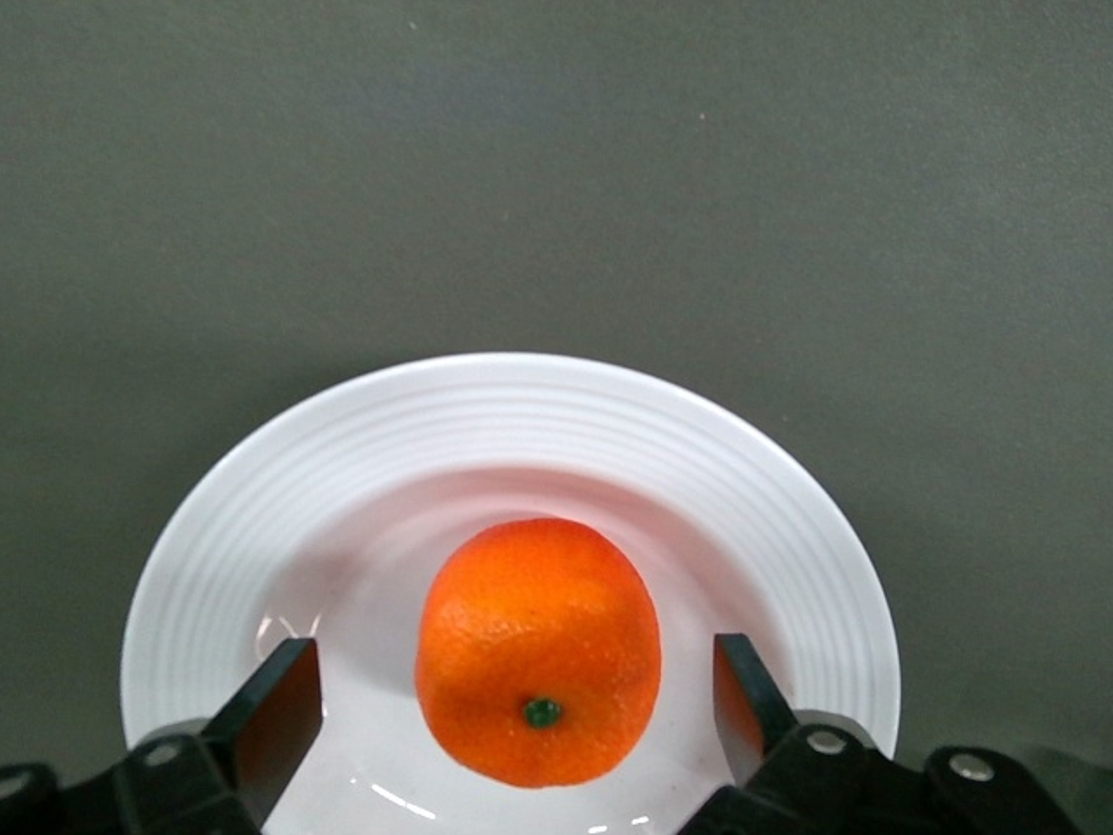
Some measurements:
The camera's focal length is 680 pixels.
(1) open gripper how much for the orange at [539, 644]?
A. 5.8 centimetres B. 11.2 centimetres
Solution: A. 5.8 centimetres
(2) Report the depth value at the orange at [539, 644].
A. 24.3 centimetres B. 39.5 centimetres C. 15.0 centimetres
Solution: C. 15.0 centimetres
